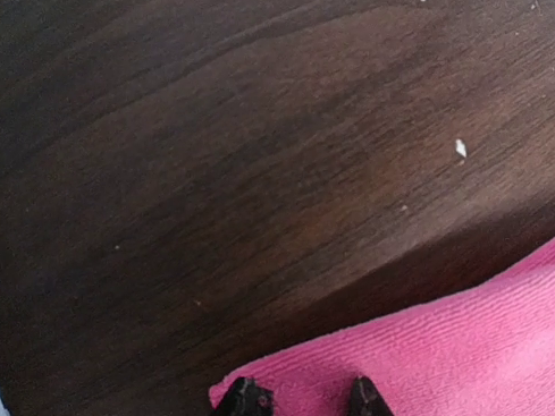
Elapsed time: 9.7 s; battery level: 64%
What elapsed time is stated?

9.7 s

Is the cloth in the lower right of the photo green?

No, the cloth is pink.

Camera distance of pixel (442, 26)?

109 mm.

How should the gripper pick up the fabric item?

It should pinch a fold or an edge of the fabric gently and lift it slowly so that it does not slip or snag.

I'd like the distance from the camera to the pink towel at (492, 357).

91 mm.

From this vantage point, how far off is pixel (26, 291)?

105 mm.

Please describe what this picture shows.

The picture shows a pink ribbed cloth lying on a dark wood-grain surface scattered with a few small pale specks, with dark gripper tips visible at the bottom edge.

